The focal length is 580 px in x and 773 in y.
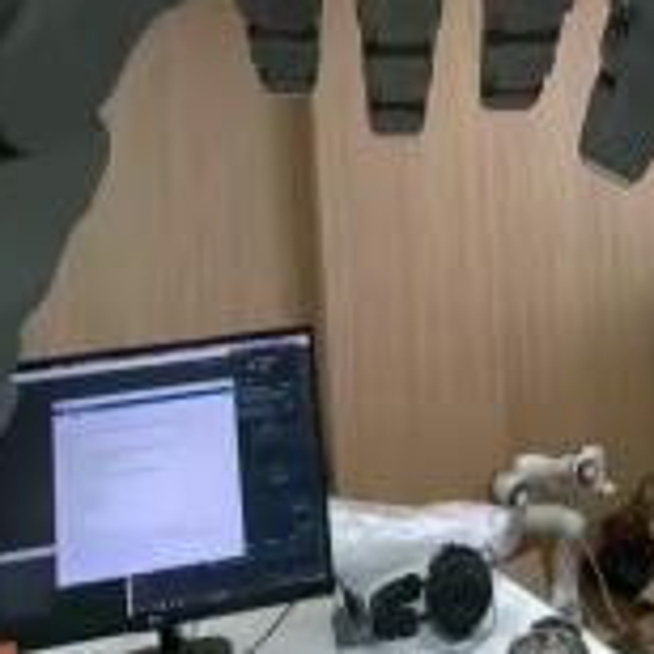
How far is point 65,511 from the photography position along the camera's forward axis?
0.88 metres

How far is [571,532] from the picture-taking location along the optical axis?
251.2 cm

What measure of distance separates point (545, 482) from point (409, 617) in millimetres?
1907

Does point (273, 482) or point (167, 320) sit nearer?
point (273, 482)

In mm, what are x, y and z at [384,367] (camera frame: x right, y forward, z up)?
(252, 2526, -133)

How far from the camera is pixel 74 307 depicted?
2.48 meters

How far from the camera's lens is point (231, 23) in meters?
2.67

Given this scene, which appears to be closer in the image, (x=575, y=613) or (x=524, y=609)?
(x=524, y=609)

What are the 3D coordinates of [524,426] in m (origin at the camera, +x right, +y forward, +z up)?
(0.960, 2.768, -0.366)

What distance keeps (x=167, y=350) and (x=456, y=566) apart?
0.54m

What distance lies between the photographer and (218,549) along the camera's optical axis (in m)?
0.90

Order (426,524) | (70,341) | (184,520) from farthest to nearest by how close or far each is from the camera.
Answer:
(70,341) → (426,524) → (184,520)

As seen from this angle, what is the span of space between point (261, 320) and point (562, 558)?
5.151 ft

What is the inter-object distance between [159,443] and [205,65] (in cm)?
202.5

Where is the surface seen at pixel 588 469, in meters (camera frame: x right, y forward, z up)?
(1.213, 2.622, -0.499)

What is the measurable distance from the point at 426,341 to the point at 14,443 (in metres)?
1.93

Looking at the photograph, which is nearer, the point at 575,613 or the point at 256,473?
the point at 256,473

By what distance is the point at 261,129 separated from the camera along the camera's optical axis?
8.815 ft

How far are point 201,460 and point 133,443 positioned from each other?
4.08 inches

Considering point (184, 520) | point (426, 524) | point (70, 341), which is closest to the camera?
point (184, 520)

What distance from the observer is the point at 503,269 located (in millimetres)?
2787

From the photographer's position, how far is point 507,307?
2785 millimetres

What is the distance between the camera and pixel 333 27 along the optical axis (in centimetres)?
255.6
